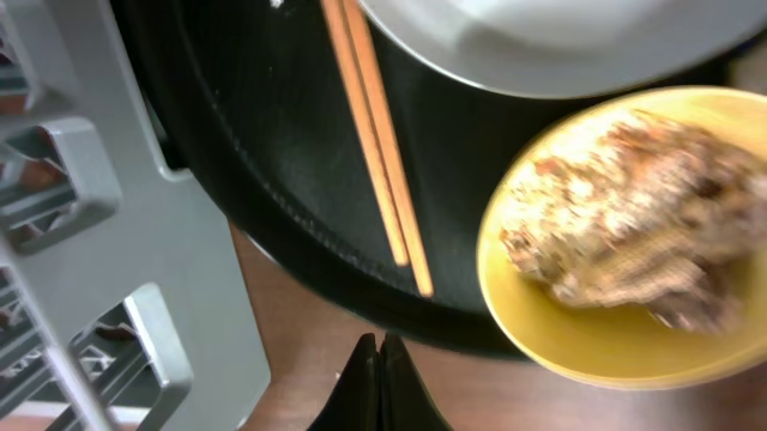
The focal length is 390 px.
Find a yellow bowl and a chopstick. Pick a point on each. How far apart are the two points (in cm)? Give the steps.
Yellow bowl: at (605, 346), depth ≈ 17.2 cm
Chopstick: at (348, 24), depth ≈ 16.2 cm
Offset across the image ≈ 17.9 cm
Depth offset = 17.2 − 16.2 = 1.0 cm
Distance = √(offset across the image² + depth offset²) = √(17.9² + 1.0²) = 17.9 cm
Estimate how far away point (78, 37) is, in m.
0.14
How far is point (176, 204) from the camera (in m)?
0.18
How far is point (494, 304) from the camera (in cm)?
15.8
